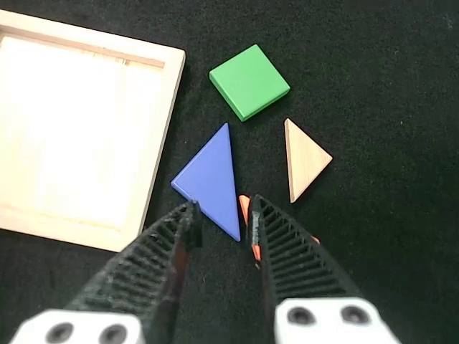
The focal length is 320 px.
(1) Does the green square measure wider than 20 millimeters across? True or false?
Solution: True.
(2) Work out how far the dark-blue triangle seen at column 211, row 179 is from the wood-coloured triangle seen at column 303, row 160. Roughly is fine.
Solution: 53 millimeters.
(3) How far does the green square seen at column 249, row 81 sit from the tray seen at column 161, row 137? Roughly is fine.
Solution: 61 millimeters.
